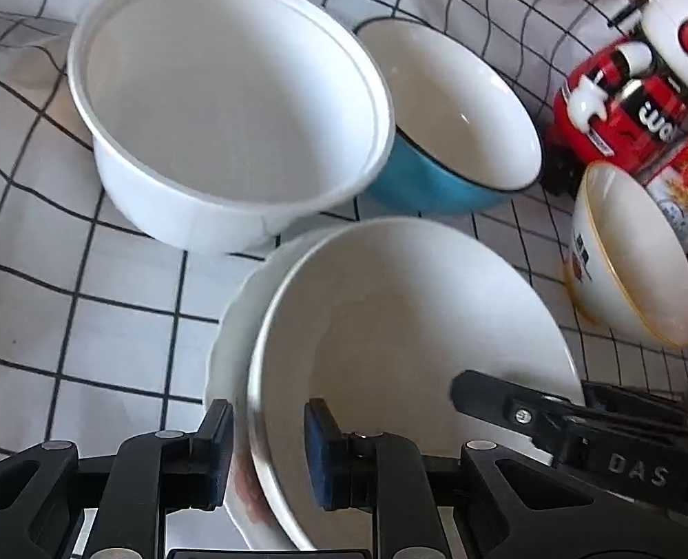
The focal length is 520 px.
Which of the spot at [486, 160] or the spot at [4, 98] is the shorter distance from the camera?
the spot at [4, 98]
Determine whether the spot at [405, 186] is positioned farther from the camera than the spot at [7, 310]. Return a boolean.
true
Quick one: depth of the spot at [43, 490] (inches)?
about 2.6 inches
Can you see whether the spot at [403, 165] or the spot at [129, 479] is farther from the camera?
the spot at [403, 165]
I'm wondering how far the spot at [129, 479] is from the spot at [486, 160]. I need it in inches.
about 12.3 inches
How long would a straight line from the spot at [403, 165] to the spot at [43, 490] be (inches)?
about 9.0 inches
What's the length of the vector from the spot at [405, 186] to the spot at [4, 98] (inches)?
about 8.2 inches
